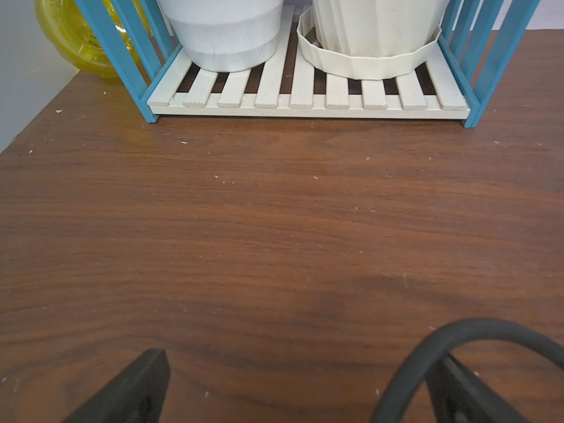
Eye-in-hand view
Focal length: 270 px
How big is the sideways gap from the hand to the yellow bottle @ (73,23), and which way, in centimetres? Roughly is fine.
Left 22 centimetres.
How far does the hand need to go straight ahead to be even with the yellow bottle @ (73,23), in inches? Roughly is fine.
Approximately 10 inches.
